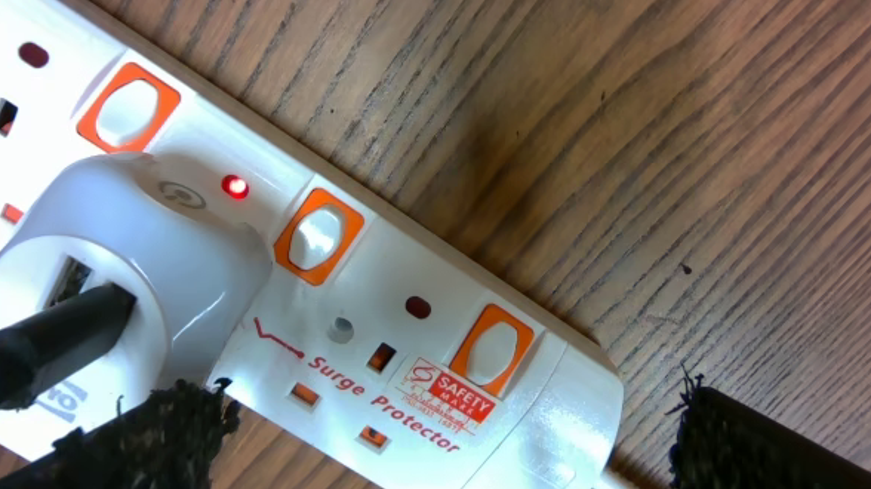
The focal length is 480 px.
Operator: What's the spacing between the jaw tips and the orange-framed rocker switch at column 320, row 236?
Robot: approximately 5.6 centimetres
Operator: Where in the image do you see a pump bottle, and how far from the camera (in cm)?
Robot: not in the image
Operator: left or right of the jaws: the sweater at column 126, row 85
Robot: sweater not visible
